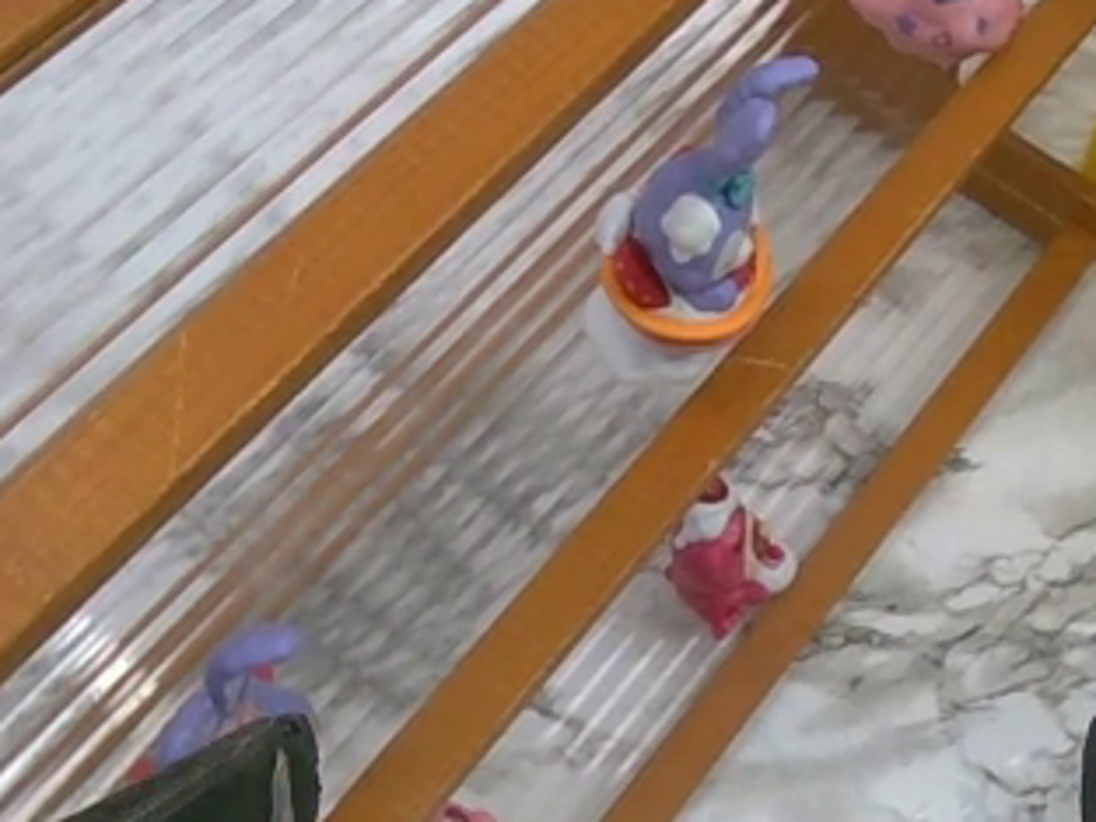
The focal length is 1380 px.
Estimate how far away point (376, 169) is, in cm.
25.8
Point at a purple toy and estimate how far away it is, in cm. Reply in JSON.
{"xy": [257, 687], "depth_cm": 28.9}
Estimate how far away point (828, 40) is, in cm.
46.0
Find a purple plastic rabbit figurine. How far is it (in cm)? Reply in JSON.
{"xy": [691, 222], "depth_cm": 34.0}
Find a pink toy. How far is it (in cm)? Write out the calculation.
Location: (730, 564)
Edge pixels: (681, 595), (759, 524)
Size in the image = √((759 − 681)² + (595 − 524)²) = 105 px
Real size ≈ 4.0 cm
Distance = focal length × real size ÷ size in the image = 1380 × 4.0 ÷ 105 = 52.6 cm
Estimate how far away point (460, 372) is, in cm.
51.0
